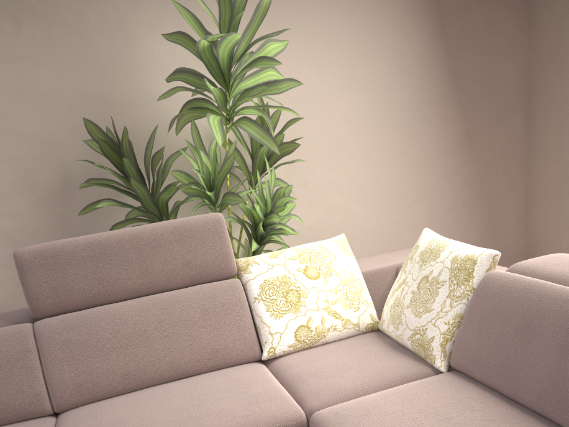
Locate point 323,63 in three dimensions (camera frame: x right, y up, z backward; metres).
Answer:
(0.22, 0.78, -3.35)

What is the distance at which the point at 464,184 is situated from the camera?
368 cm

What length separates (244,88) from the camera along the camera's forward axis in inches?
104

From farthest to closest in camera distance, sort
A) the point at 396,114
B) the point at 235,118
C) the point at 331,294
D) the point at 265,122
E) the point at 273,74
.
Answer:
the point at 396,114 → the point at 235,118 → the point at 265,122 → the point at 273,74 → the point at 331,294

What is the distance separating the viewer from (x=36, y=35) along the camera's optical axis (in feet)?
9.66

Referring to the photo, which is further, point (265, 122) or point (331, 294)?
point (265, 122)

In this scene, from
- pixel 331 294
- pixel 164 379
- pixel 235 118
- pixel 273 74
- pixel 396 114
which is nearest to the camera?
pixel 164 379

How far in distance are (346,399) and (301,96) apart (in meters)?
1.99

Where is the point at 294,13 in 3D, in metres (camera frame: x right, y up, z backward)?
(0.06, 0.99, -3.29)

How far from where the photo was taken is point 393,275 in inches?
99.7

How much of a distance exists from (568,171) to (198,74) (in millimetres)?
2270

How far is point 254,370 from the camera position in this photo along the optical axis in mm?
2072

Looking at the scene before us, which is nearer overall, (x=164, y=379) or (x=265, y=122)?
(x=164, y=379)

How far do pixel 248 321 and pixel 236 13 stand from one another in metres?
1.18

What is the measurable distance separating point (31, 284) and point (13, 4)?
1432 mm

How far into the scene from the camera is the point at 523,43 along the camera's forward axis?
371 centimetres

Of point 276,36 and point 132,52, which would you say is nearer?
point 132,52

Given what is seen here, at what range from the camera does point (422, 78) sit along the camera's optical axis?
353cm

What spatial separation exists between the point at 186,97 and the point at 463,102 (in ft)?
5.38

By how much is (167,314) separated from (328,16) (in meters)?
1.95

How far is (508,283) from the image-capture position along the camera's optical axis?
5.57 ft

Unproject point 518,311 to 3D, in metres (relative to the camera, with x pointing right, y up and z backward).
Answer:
(0.68, -0.27, -1.59)

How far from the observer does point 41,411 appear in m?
1.94
